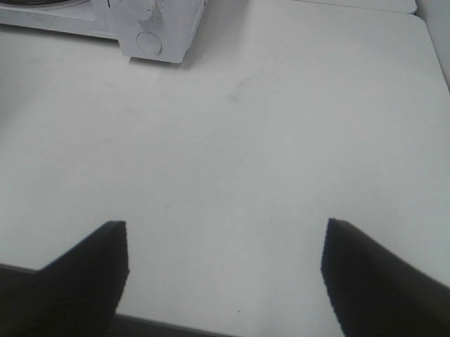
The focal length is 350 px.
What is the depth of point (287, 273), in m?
0.358
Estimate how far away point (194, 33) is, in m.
0.567
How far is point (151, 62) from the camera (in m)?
0.550
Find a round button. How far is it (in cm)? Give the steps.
Location: (149, 42)
Edges: (136, 38), (161, 46)
Size in pixels = √((161 − 136)² + (46 − 38)²) = 26 px
True size ≈ 3.6 cm
Distance = focal length × true size / size in pixels = 350 × 3.6 / 26 = 48.5 cm
